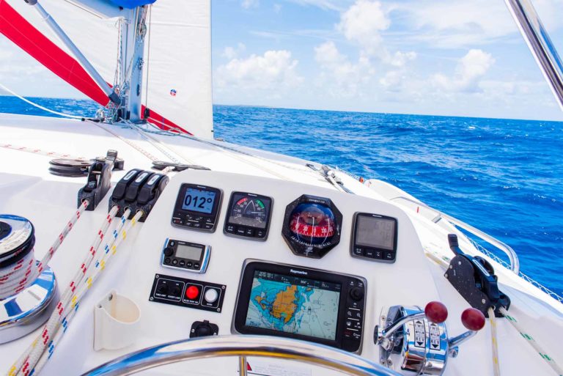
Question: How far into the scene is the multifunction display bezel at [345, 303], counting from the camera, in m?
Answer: 1.015 metres

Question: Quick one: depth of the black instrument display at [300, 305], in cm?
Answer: 101.5 centimetres

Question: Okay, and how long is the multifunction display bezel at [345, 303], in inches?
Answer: 11.2 inches

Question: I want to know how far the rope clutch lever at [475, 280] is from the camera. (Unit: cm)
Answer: 104.7 centimetres

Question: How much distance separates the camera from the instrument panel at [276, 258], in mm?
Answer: 1073 millimetres

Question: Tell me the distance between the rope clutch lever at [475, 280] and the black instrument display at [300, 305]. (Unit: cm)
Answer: 40.7 centimetres

